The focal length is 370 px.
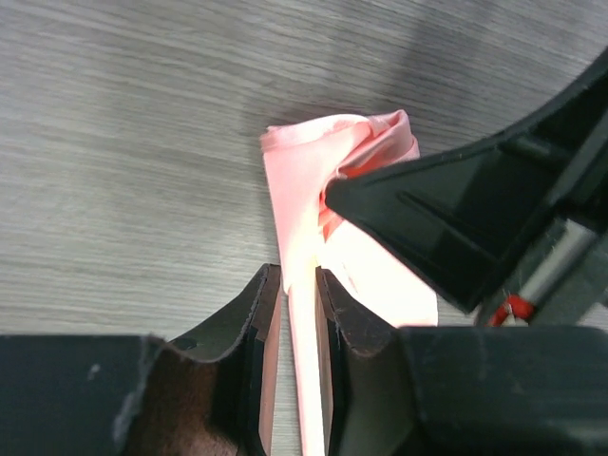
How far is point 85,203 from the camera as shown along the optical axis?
7.07 inches

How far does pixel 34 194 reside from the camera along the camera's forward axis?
0.173 metres

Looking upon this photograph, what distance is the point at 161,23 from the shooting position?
162 mm

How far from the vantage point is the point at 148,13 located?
159mm

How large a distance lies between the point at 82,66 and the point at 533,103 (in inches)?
9.27

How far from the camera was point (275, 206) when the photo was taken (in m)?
0.186

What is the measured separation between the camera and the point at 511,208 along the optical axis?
128 mm

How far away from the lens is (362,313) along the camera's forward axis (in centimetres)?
9.4

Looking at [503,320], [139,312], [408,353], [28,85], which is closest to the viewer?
[408,353]

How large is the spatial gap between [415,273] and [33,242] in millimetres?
181

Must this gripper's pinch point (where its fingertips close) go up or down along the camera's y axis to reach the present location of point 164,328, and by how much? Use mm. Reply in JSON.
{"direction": "down", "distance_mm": 38}

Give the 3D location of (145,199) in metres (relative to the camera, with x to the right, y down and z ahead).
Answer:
(-0.079, -0.015, 0.185)

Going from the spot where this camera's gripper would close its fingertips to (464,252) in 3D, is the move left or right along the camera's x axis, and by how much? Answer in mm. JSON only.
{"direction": "right", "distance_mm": 64}

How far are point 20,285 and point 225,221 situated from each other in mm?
107

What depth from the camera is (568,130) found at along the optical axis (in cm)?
11.2

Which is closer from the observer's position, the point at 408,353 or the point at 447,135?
the point at 408,353

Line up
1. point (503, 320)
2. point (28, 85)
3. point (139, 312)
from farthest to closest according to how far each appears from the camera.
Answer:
point (139, 312) → point (28, 85) → point (503, 320)

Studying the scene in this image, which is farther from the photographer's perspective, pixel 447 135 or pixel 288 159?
pixel 447 135

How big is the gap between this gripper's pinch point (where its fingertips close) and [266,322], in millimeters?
59

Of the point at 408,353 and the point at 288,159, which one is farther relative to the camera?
the point at 288,159

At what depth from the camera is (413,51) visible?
0.620ft

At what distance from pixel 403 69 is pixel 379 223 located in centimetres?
8.6

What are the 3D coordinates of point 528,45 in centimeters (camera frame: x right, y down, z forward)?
(12.2, -10.1, 20.1)

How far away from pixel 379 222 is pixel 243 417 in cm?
11.8

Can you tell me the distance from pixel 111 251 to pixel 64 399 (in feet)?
0.586

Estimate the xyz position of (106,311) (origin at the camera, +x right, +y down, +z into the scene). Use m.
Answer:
(-0.107, 0.044, 0.201)

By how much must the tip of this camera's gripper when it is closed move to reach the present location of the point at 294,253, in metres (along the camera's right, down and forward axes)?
(-0.002, -0.006, 0.046)
